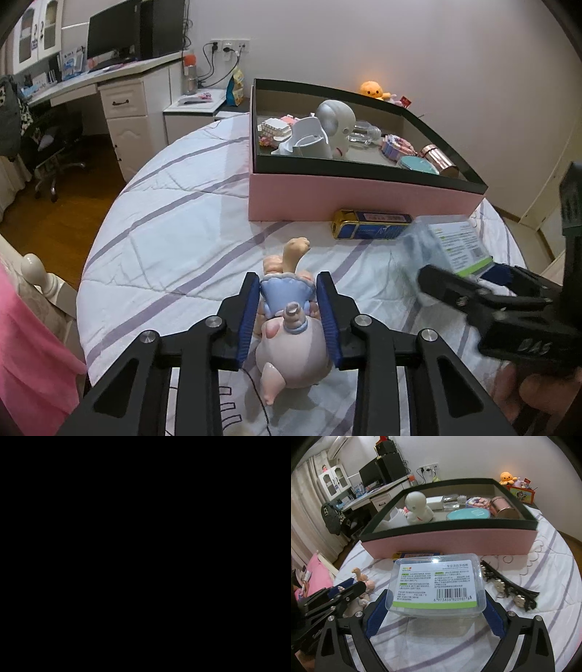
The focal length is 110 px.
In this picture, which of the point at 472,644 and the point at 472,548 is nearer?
the point at 472,644

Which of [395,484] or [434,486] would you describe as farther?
[395,484]

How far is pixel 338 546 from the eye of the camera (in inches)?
69.80

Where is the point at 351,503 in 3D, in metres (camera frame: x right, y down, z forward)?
(-1.445, -0.994, 1.356)

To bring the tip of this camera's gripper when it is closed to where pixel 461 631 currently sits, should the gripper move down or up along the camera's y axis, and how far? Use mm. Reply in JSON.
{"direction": "down", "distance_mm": 38}

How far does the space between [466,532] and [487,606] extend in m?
0.085

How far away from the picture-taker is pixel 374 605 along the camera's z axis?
0.080 m

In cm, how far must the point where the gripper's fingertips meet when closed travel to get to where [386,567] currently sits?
10.2

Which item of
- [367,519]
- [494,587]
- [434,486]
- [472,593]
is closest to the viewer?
[472,593]

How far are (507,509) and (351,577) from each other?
278mm

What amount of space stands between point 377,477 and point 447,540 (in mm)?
1685

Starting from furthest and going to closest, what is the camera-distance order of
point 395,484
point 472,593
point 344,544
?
point 344,544, point 395,484, point 472,593

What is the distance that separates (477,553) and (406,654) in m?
0.159

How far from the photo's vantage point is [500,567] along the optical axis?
0.432 ft

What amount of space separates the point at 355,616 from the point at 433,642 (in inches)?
3.22

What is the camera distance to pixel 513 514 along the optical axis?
5.21 inches

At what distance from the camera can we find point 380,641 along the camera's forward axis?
0.103m

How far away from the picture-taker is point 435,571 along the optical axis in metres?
0.101

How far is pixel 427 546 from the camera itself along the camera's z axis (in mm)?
155

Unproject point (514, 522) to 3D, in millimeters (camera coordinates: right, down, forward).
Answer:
(92, -43, 100)

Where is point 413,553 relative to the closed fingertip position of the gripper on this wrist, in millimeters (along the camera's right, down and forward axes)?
(-32, -47, 35)

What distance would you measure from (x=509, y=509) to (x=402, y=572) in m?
0.174

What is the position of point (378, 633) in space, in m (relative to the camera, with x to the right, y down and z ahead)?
(-0.073, 0.096, 0.110)

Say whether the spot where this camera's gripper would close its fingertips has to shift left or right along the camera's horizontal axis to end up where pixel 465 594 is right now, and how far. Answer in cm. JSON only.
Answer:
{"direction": "right", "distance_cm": 2.4}

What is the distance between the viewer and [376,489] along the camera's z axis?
3.457 feet

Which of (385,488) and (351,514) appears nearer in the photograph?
(385,488)

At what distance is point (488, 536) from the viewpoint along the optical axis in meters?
0.122
